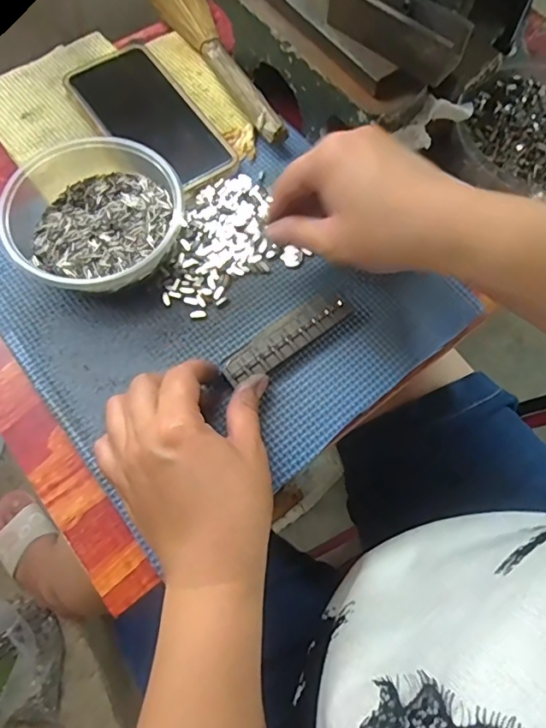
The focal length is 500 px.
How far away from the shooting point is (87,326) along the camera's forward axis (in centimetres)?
34.2

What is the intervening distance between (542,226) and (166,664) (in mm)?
286

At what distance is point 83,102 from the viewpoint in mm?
403

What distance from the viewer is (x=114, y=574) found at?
0.293 m

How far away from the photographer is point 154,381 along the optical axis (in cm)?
29.1

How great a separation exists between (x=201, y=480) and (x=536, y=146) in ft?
1.118

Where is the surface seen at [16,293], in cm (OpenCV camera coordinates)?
(-17.8, -4.9, 34.8)

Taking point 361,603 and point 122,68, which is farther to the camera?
point 122,68

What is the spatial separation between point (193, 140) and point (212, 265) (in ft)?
0.366

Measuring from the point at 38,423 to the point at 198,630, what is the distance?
17.0 cm

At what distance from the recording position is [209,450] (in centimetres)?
25.2

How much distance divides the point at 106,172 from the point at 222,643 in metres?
0.309

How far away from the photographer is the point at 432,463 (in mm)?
467

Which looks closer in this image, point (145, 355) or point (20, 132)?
point (145, 355)

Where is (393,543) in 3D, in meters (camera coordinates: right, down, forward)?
(0.091, 0.136, 0.381)

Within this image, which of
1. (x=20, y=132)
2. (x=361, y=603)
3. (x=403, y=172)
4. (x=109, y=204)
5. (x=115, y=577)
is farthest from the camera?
(x=20, y=132)

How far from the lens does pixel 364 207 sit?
0.831 ft

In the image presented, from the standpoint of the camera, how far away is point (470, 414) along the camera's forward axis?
452 mm

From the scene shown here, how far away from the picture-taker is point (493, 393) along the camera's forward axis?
0.491 m

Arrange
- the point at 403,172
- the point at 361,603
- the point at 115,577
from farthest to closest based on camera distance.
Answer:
the point at 361,603 > the point at 115,577 > the point at 403,172

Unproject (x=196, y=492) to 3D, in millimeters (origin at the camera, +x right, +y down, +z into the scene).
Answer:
(-37, 63, 245)

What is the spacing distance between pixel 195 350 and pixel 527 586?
8.93 inches

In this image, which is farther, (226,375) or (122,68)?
(122,68)
